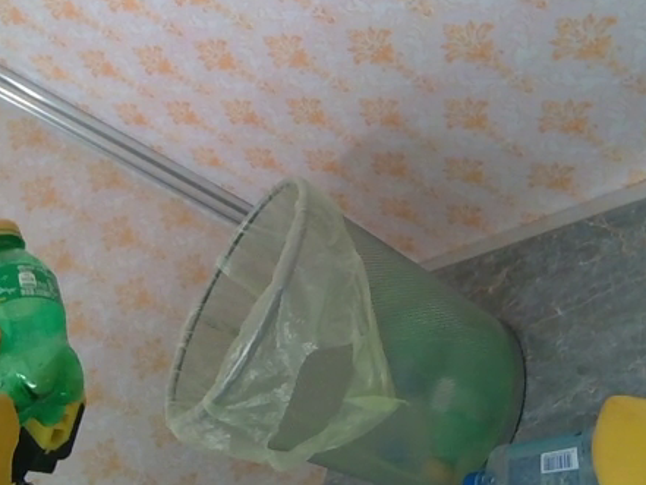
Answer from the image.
1. If every pixel's x were replaced by width minus x, which side would the green bottle at [12, 292] land on, right or left?
right
2. If this photo were cut into a left photo and a right photo, which one, left or right, would the green bottle at [12, 292] mostly fit into?
left
